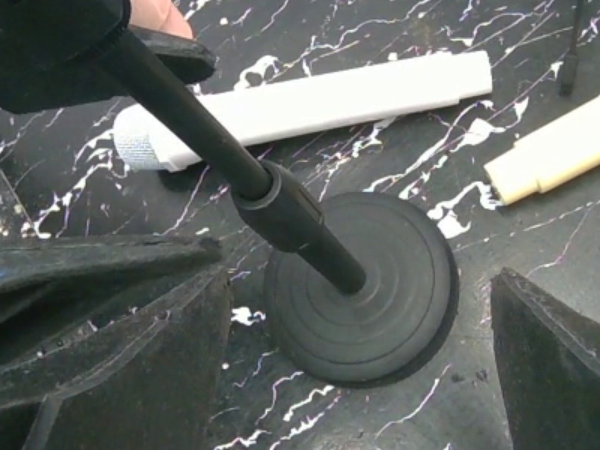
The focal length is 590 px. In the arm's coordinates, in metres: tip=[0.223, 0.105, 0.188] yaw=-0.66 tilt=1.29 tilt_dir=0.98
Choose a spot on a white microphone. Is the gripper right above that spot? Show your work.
White microphone: at (300, 107)
Spot straight below the gripper: (437, 376)
Offset right in the image ~ -0.070 m
Offset up in the image ~ 0.153 m
Image right, in the arm's axes = (cos(yaw), sin(yaw)) = (cos(-0.66), sin(-0.66)) = (0.790, -0.613)
Image up, in the arm's axes = (-sin(yaw), cos(yaw)) = (0.613, 0.790)
Move = offset right * image right + offset up * image up = -0.070 * (0.790, -0.613) + 0.153 * (0.613, 0.790) = (0.038, 0.164) m
New position = tip + move = (0.223, 0.105) + (0.038, 0.164) = (0.261, 0.269) m
Length of the move = sqrt(0.038**2 + 0.164**2) = 0.168 m
Lined up (within 0.02 m)? 0.168 >= 0.02, so no
